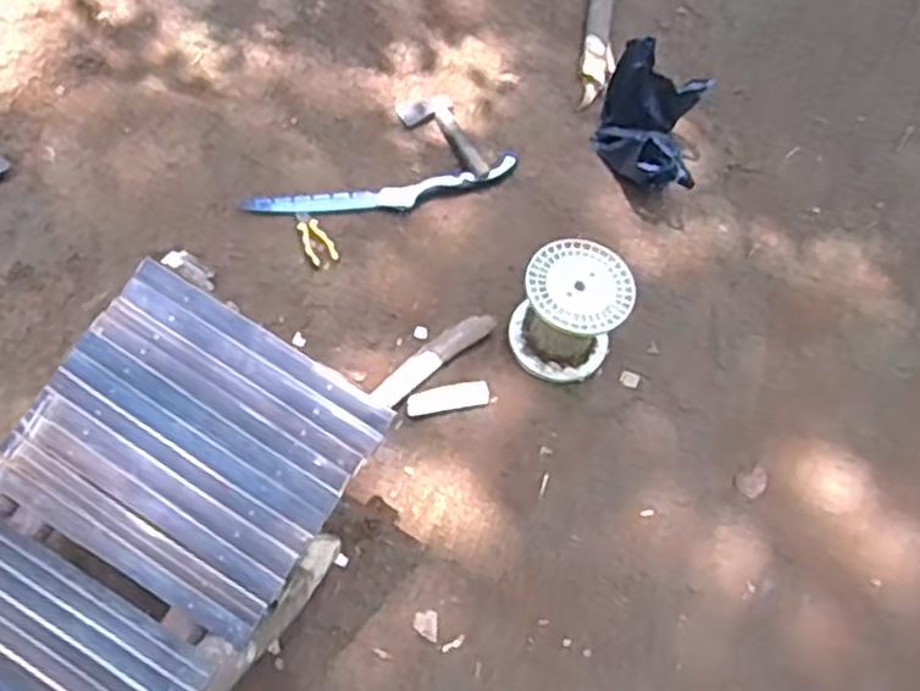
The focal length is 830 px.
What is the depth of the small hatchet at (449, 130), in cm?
180.6
